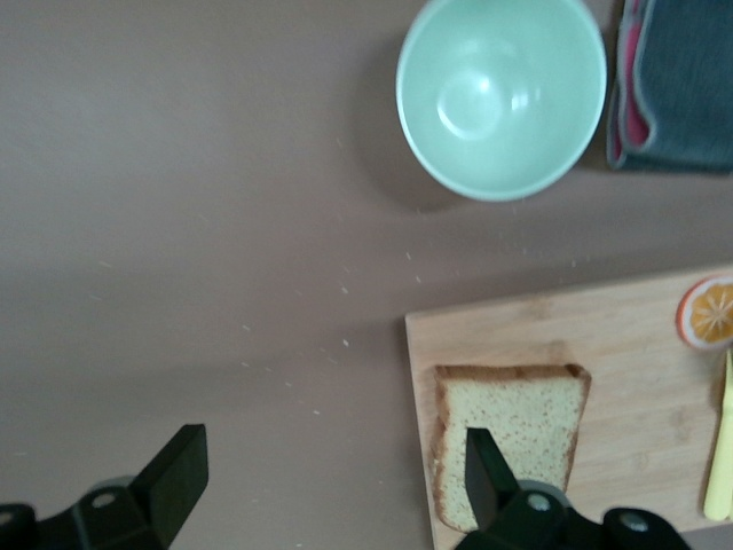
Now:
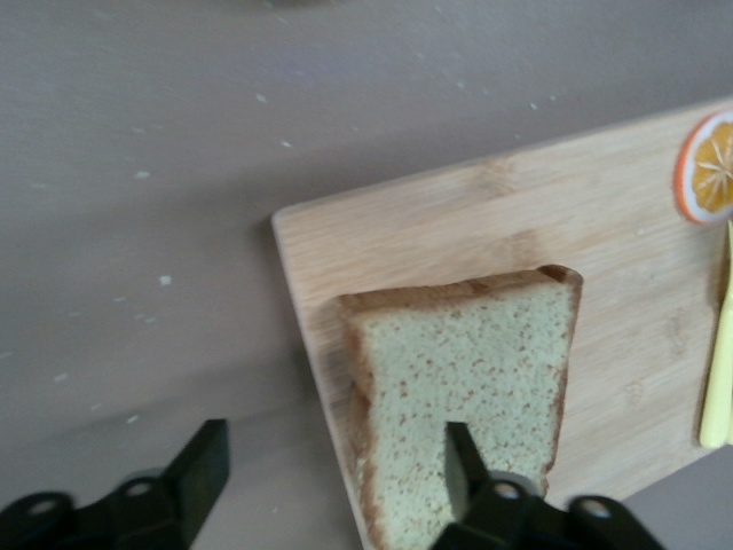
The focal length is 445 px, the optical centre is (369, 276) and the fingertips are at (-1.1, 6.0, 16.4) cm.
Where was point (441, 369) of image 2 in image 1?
[490, 417]
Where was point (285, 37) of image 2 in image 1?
[425, 226]
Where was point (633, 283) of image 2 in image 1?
[642, 383]
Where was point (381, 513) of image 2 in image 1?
[444, 496]
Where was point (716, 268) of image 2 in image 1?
[717, 382]
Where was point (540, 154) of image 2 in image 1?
[571, 296]
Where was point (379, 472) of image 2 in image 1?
[446, 470]
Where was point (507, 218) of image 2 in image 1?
[546, 332]
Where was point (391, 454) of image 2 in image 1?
[454, 461]
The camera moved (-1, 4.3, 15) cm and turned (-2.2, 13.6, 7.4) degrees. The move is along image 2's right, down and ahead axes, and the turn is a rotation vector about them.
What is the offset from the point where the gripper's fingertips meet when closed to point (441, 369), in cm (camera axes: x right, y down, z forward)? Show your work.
Match in image 1: (490, 417)
Lens distortion: small
Corrected for the turn = (490, 417) rotated by (2.2, -13.6, -7.4) degrees = (396, 384)
Disparity in x = 396 - 441 = -45 px
Pixels from centre = 396 - 369 = 27 px
Depth = (focal length × move right - pixels from centre × move ahead) / disparity = (445 × (-1) - 27 × 15) / (-45) = (-445 - 405) / (-45) = -850 / (-45) = 18.9 cm
Right of the camera = (x - centre x) × depth / focal length = (441 - 369) × 18.9 / 445 = 3.1 cm
Down from the camera = (y - centre y) × depth / focal length = (369 - 276) × 18.9 / 445 = 3.9 cm
Offset = (right, down, depth) - fingertips = (3.1, 3.9, 18.9) - (-1.1, 6.0, 16.4) = (4.2, -2.1, 2.5) cm
Is that point where the fingertips would close? no
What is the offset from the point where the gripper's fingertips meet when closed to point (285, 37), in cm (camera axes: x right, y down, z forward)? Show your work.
Match in image 1: (425, 226)
Lens distortion: small
Corrected for the turn = (425, 226) rotated by (2.2, -13.6, -7.4) degrees = (311, 209)
Disparity in y = 209 - 37 = 172 px
Pixels from centre = 209 - 276 = -67 px
Depth = (focal length × move down - pixels from centre × move ahead) / disparity = (445 × 4.3 - (-67) × 15) / 172 = (1913.5 - (-1005)) / 172 = 2918.5 / 172 = 17.0 cm
Right of the camera = (x - centre x) × depth / focal length = (285 - 369) × 17.0 / 445 = -3.2 cm
Down from the camera = (y - centre y) × depth / focal length = (37 - 276) × 17.0 / 445 = -9.1 cm
Offset = (right, down, depth) - fingertips = (-3.2, -9.1, 17.0) - (-1.1, 6.0, 16.4) = (-2.1, -15.1, 0.6) cm
Is that point where the fingertips would close? no
